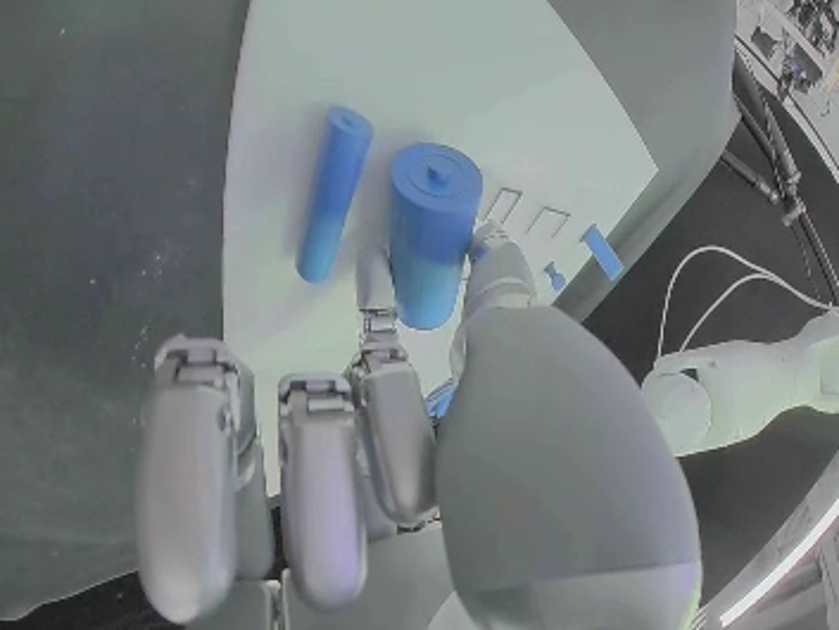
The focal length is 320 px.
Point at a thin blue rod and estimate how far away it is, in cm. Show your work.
Position in the image: (331, 196)
Edges: (311, 282), (353, 111)
Apparent size = sqrt((353 - 311)^2 + (282 - 111)^2) = 176 px
Actual size ≈ 5.0 cm
Distance = focal length * actual size / apparent size = 320 * 5.0 / 176 = 9.1 cm
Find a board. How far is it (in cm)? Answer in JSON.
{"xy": [483, 8], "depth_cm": 8.4}
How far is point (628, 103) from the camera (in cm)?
17.4
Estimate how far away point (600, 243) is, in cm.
26.3
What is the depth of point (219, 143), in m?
0.073
